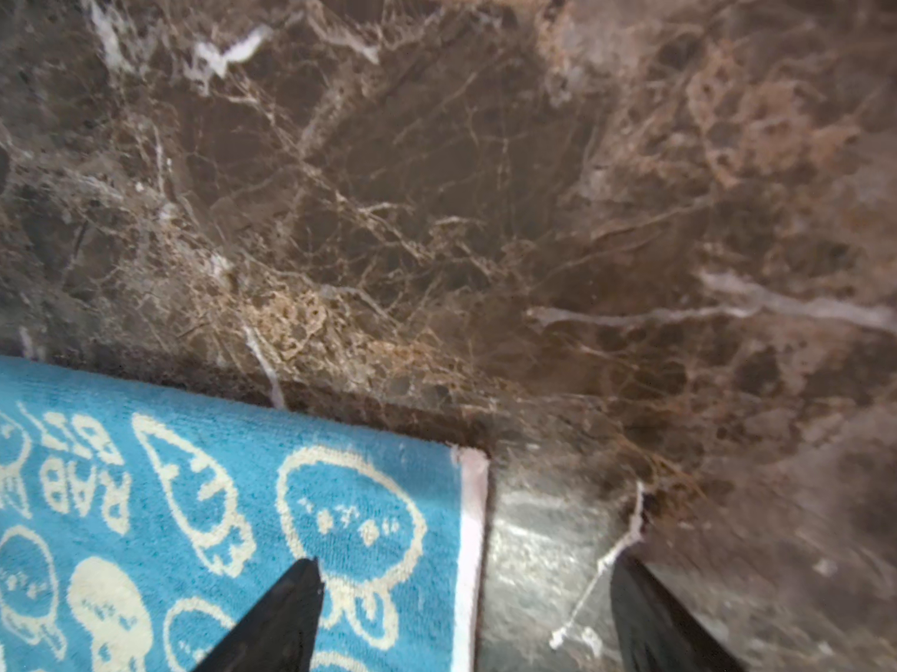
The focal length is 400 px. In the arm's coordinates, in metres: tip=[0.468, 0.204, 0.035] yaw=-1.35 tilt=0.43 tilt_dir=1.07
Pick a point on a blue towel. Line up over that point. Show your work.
Blue towel: pixel (146, 501)
Spot straight below the gripper: (478, 539)
Error right in the picture ≈ -0.124 m
Error up in the picture ≈ -0.008 m (measured parallel to the ground, though from here the point appears above the landing spot)
Picture right, in the arm's axes = (cos(yaw), sin(yaw)) = (cos(-1.35), sin(-1.35)) = (0.219, -0.976)
Picture up, in the arm's axes = (-sin(yaw), cos(yaw)) = (0.976, 0.219)
Move = error right * picture right + error up * picture up = -0.124 * (0.219, -0.976) + (-0.008) * (0.976, 0.219) = (-0.035, 0.119) m
New position = tip + move = (0.468, 0.204) + (-0.035, 0.119) = (0.433, 0.323) m
Distance to move = sqrt((-0.035)^2 + 0.119^2) = 0.124 m
Lined up already (within 0.02 m)? 0.124 >= 0.02, so no
